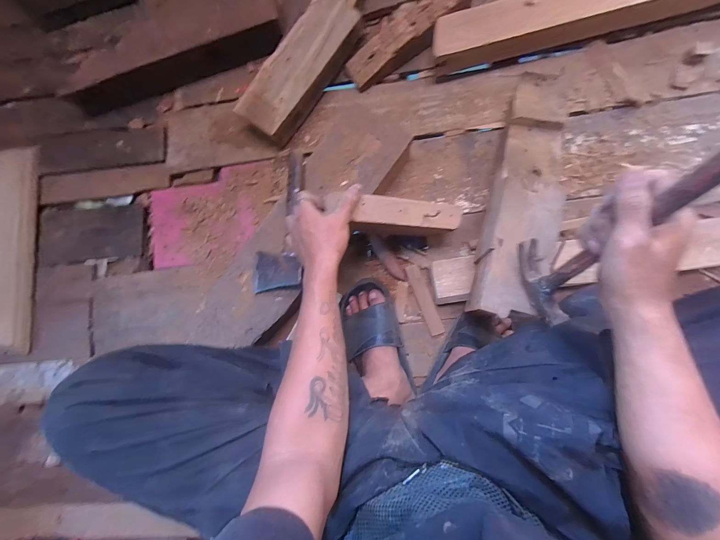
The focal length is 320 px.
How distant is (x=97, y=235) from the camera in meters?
0.751

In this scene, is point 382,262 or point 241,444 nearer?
point 241,444

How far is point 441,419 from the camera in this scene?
13.88 inches

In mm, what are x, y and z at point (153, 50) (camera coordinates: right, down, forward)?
(-442, -469, 675)

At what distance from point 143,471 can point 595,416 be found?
1.524ft

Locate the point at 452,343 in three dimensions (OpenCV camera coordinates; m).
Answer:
(0.175, 0.140, 0.600)

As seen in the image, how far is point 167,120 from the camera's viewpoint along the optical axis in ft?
2.385

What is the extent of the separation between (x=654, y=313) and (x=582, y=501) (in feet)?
0.637

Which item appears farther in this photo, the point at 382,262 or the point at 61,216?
the point at 61,216

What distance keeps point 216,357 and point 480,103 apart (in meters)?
0.689

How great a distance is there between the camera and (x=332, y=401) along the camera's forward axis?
0.350 metres

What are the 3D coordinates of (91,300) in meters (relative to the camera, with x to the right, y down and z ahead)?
(-0.624, 0.070, 0.735)

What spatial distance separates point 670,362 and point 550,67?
63.4 centimetres

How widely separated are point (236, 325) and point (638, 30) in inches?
39.00

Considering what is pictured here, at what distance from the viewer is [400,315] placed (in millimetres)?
649

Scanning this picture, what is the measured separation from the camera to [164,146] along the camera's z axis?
719mm

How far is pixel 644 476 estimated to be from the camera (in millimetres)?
281

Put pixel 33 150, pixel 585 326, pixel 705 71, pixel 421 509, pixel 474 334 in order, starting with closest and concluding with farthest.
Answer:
1. pixel 421 509
2. pixel 585 326
3. pixel 474 334
4. pixel 705 71
5. pixel 33 150

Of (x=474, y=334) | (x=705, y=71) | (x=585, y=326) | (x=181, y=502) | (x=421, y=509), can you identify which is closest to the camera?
(x=421, y=509)

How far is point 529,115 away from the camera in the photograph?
1.968 feet

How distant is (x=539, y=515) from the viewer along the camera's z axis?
321 millimetres

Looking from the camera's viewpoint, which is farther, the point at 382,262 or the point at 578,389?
the point at 382,262

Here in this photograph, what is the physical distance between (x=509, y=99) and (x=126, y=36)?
85.3 cm
